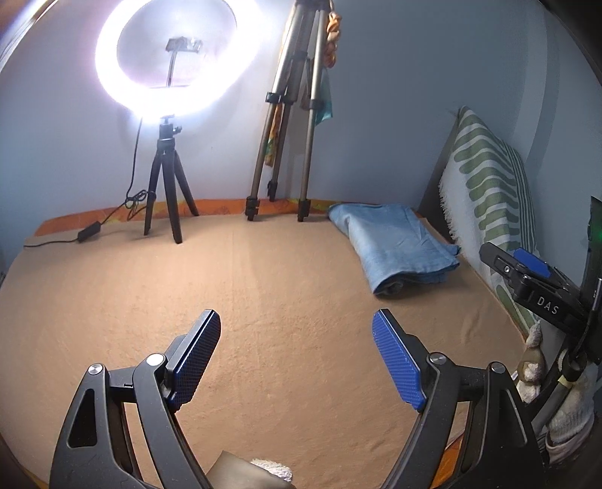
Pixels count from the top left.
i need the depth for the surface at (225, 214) around 48.0 centimetres
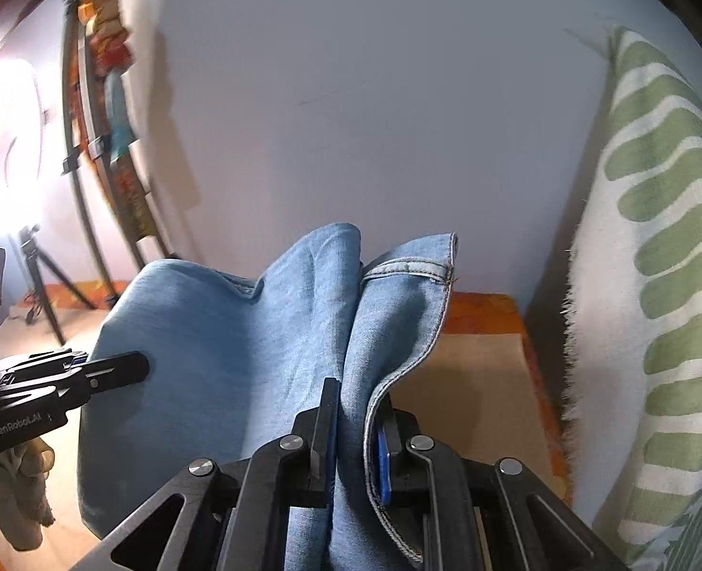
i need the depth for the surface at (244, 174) around 30.3 centimetres
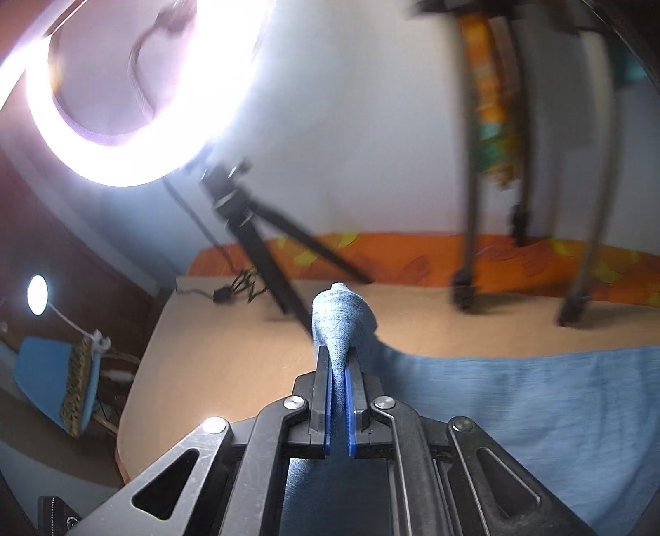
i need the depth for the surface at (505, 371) around 15.3 centimetres
